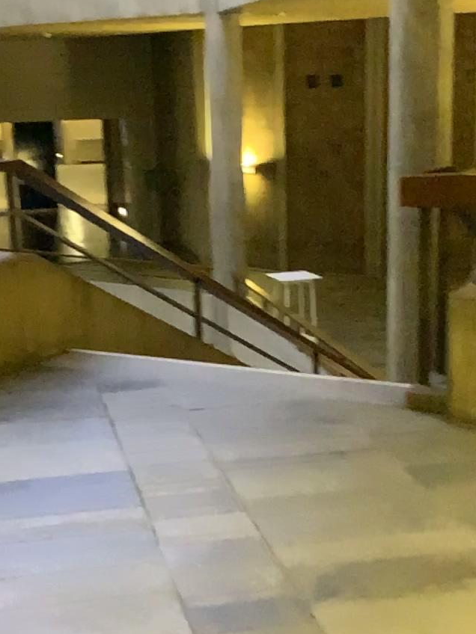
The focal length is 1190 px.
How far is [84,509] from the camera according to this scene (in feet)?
12.3

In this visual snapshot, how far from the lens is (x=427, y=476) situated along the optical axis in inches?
155

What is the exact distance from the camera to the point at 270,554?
11.0ft

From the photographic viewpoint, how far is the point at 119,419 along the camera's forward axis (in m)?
4.69

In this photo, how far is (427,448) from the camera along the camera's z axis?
166 inches
